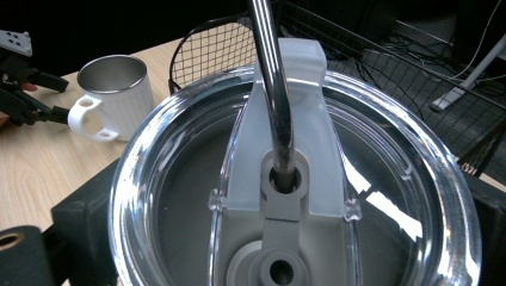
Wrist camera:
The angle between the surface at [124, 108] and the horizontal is 89 degrees.
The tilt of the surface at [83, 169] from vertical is 90 degrees.
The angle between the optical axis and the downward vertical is 41 degrees.
